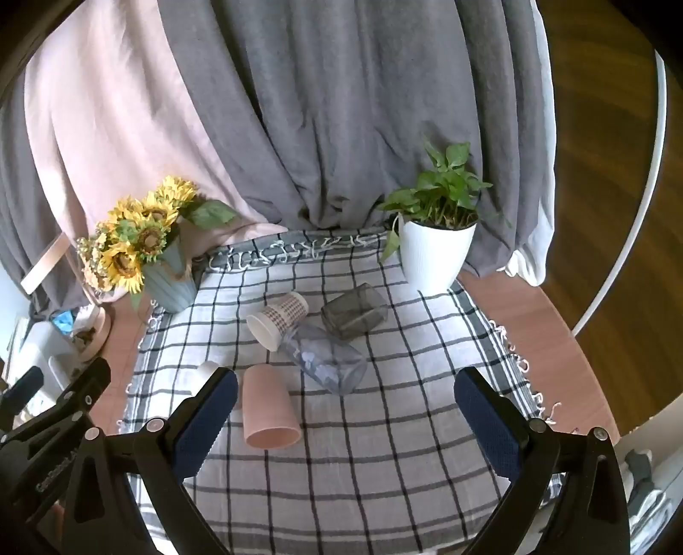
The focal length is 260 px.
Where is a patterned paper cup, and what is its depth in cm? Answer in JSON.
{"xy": [269, 324], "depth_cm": 39.2}
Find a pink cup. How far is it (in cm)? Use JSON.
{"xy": [271, 425], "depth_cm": 27.3}
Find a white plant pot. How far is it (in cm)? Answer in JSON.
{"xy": [432, 255], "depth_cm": 42.2}
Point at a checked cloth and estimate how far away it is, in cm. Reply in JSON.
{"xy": [387, 471], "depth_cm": 27.9}
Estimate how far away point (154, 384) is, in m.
0.377
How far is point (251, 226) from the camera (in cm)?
60.7
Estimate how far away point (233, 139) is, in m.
0.398
